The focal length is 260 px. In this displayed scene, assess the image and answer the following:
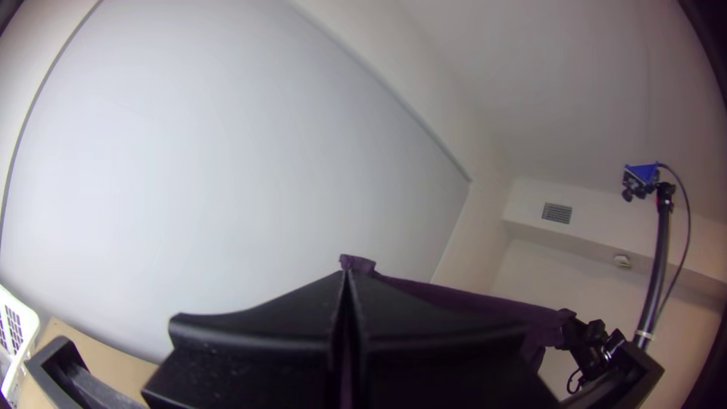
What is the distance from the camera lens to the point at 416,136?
1081 millimetres

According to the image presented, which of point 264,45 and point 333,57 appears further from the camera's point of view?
point 333,57

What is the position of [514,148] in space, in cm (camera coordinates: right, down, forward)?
(102.2, -37.1, 130.6)

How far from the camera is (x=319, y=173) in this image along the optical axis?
867 mm

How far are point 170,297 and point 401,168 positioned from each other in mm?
979

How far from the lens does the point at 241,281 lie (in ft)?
2.500

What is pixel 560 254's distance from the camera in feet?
4.717

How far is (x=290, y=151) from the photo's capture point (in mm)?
803

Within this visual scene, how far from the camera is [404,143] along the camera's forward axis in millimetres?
1049

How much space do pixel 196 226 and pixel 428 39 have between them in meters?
1.186

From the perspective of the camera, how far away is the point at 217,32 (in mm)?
610

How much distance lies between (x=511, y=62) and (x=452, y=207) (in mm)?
785

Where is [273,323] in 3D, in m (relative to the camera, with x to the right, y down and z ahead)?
(-0.014, 0.022, 0.047)

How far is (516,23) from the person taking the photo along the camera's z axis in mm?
615

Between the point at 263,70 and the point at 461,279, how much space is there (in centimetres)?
146.1

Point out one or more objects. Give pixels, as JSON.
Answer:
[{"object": "cloth", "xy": [470, 301]}]

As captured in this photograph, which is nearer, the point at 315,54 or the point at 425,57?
the point at 315,54

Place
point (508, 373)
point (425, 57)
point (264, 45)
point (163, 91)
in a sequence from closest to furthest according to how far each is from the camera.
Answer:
1. point (508, 373)
2. point (163, 91)
3. point (264, 45)
4. point (425, 57)
